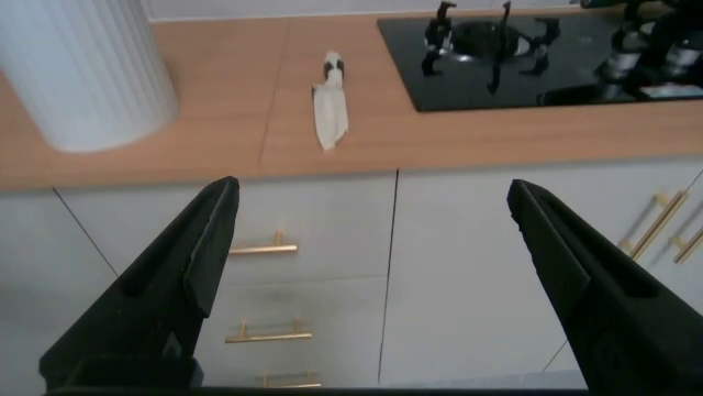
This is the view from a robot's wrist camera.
Operator: Tell me how far into the scene the black-banded handle located at column 334, row 64 sits, measured from the camera. I need it in m. Digits only.
Robot: 0.525
Operator: I'd like to know the distance between point column 326, row 98 and point column 523, row 59. I need it in m. Digits only.
Robot: 0.344
Operator: In terms of distance from the camera, does the black gas hob located at column 495, row 55 exceed point column 155, row 108? (Y/N)
Robot: Y
